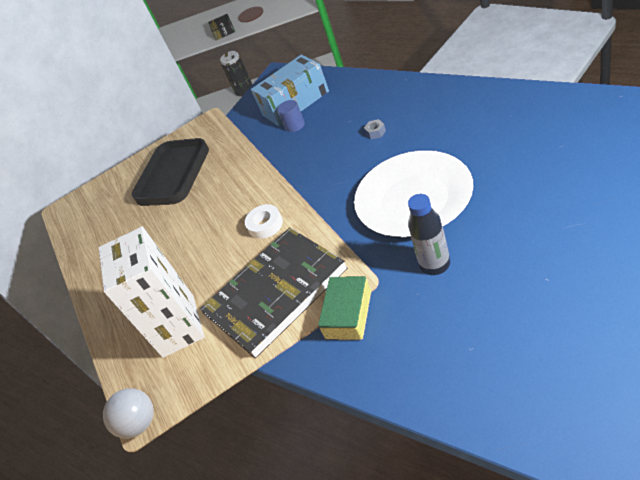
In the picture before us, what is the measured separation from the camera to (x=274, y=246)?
103.1cm

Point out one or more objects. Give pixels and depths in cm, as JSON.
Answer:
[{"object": "bottle", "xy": [427, 235], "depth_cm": 86.2}, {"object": "box", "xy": [290, 86], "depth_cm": 125.0}]

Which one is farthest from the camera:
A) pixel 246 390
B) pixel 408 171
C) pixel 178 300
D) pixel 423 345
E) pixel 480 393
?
pixel 246 390

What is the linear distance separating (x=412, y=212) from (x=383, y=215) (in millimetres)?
180

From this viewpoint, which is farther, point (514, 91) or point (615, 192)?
point (514, 91)

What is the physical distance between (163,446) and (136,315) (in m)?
1.094

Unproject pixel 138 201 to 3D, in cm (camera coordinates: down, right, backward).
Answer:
(-7.4, -35.0, -123.1)

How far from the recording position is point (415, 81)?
1.248 metres

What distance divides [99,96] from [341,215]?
757 millimetres

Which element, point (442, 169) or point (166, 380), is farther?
point (442, 169)

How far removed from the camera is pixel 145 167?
1288mm

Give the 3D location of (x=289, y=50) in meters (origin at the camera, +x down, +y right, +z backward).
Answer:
(-0.930, -0.150, -3.132)

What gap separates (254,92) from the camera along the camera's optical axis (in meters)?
1.271

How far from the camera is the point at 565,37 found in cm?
180.4

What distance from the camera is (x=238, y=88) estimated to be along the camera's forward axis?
7.697 feet

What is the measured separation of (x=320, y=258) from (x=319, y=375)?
0.634 ft

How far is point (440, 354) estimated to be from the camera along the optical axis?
2.746 ft

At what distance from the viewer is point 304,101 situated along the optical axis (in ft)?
4.224
